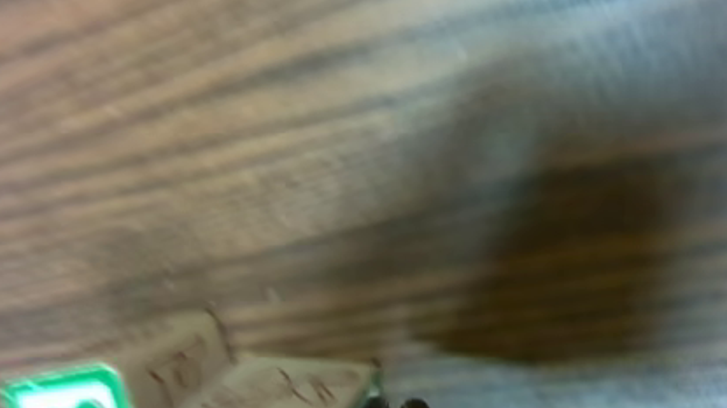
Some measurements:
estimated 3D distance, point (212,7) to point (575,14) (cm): 7
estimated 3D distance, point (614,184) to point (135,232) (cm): 10
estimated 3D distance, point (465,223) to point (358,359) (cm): 4
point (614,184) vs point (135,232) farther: point (135,232)
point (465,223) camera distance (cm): 11
